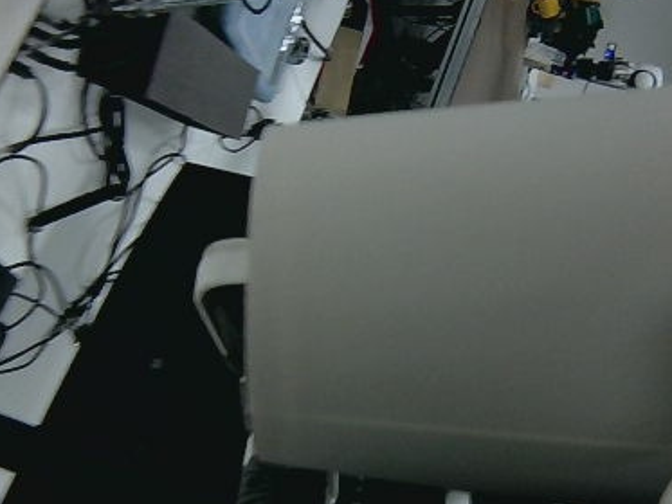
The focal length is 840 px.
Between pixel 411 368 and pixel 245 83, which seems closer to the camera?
pixel 411 368

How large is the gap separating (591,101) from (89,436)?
1.921 ft

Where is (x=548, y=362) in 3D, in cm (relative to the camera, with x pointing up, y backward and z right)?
(-1.4, -10.5, 2.7)

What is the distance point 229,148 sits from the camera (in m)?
1.053

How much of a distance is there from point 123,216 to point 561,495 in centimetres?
79.3

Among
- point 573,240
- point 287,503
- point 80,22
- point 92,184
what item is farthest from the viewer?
point 92,184

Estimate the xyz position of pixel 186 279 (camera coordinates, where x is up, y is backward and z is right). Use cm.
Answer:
(-2.3, -68.4, -11.8)

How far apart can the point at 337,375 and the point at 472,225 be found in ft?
0.094

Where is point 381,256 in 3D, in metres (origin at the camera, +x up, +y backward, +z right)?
(-0.001, -0.112, 0.006)

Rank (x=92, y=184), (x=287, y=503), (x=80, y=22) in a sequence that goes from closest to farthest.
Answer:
(x=287, y=503) → (x=80, y=22) → (x=92, y=184)

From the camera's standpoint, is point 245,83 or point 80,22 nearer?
point 80,22

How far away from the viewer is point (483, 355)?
10.8 cm

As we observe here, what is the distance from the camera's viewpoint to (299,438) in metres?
0.126

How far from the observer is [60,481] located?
53.3 cm

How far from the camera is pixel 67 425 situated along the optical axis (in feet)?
2.094

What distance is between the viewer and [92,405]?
0.644 metres

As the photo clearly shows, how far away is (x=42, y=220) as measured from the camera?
75.1cm

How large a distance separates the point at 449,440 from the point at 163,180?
84.1 centimetres

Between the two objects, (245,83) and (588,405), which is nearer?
(588,405)

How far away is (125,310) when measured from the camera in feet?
2.234

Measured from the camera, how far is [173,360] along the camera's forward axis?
0.649 m

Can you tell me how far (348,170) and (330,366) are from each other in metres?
0.028

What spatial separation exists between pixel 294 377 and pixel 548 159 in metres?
0.047
